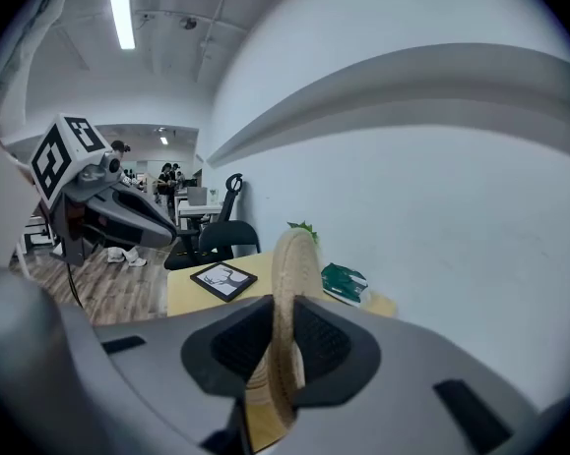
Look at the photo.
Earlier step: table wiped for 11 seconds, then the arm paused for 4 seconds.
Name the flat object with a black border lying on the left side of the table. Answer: a framed picture
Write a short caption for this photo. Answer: Robot gripper holding a woven item over a table
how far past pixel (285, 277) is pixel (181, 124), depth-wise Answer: 220.1 cm
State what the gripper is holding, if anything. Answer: a tan woven object, possibly a straw hat
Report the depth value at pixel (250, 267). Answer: 62.6 cm
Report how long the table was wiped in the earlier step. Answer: 11 seconds
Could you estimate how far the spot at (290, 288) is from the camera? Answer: 11.6 cm
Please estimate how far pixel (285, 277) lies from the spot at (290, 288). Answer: 1.0 cm
